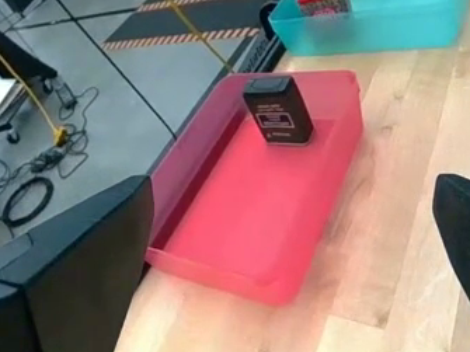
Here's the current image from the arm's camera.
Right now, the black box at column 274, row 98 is 393 mm from the gripper tips.
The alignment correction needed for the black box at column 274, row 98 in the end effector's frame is 17 mm right and 91 mm down.
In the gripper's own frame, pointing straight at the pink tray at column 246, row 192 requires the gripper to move down.
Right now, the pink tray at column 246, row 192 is 408 mm from the gripper tips.
